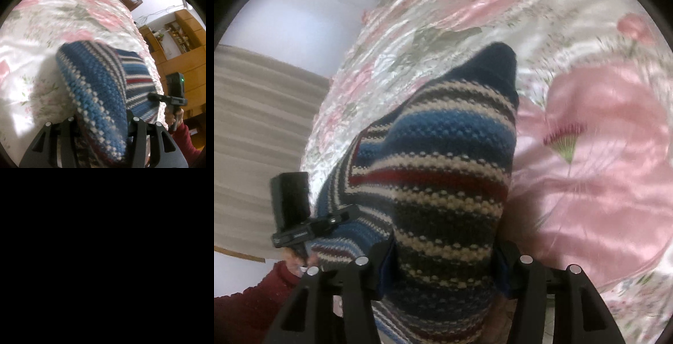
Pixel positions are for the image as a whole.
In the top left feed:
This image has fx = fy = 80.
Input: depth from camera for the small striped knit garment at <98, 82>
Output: Around 6.7 centimeters.
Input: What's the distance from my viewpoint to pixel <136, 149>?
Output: Around 3.7 centimeters.
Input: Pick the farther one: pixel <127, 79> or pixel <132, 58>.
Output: Pixel <132, 58>.
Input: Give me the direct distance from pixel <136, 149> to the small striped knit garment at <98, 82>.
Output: Around 6.0 centimeters.
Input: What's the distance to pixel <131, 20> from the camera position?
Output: Around 88.6 centimeters.
